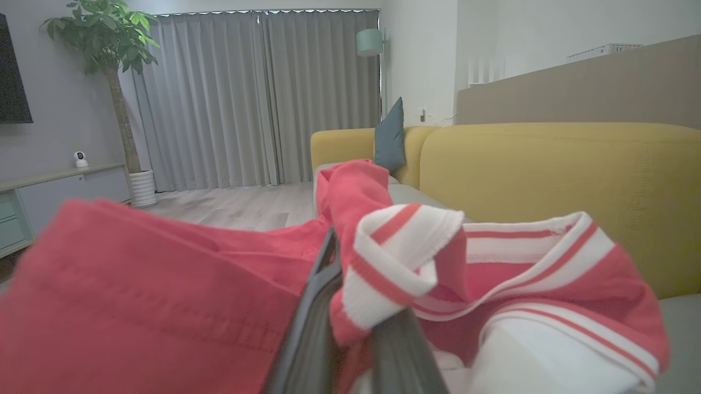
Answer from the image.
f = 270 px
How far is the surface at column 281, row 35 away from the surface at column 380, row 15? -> about 1.218 m
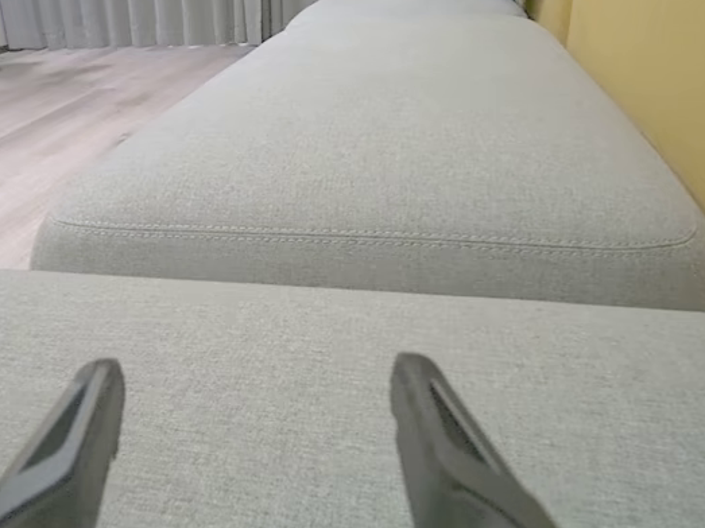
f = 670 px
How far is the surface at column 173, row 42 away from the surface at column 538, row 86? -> about 3.211 m
